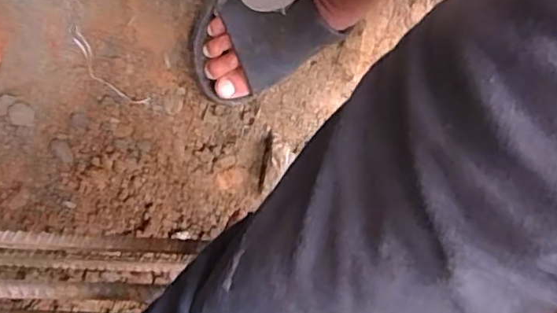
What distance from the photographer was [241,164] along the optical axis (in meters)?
0.592

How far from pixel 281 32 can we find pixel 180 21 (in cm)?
11.0

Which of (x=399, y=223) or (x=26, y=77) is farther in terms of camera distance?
(x=26, y=77)

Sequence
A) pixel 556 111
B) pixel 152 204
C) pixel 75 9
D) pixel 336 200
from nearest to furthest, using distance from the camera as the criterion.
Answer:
pixel 556 111
pixel 336 200
pixel 75 9
pixel 152 204

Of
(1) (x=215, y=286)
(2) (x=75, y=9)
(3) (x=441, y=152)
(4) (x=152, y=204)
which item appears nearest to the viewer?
(3) (x=441, y=152)

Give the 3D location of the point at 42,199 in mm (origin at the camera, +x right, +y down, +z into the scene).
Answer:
(-244, 44, 549)

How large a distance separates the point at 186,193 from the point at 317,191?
404mm

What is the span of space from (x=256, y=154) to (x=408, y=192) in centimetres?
43.6

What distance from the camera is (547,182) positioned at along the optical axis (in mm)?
128

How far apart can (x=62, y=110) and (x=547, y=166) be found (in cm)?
49.7

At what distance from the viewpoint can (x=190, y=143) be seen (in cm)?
57.9

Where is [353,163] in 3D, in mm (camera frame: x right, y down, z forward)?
(23, 2, 186)

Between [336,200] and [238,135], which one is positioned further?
[238,135]

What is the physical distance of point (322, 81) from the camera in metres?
0.612

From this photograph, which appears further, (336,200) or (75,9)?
(75,9)

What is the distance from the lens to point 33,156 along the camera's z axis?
0.539m

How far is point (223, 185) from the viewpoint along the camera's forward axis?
589 millimetres

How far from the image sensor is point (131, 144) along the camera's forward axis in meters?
0.559

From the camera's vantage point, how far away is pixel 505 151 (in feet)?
0.436

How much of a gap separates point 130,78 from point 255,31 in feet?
0.447

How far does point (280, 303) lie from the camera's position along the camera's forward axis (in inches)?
7.83

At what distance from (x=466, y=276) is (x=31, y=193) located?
0.496 meters

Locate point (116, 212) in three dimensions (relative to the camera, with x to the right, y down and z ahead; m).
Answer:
(-0.169, 0.058, 0.562)
